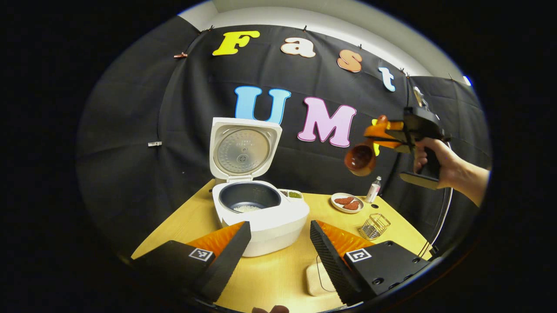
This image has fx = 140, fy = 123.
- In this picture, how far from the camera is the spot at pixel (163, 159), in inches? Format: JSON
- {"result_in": 26.9}
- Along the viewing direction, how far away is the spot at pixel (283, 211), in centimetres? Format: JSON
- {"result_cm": 31.2}
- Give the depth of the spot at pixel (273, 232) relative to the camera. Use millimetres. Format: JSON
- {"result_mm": 268}
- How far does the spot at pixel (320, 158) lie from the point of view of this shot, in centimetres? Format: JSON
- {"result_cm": 81.3}
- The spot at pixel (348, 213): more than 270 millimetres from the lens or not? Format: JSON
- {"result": true}
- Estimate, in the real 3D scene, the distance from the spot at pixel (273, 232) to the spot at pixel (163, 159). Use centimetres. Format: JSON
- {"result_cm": 86.6}
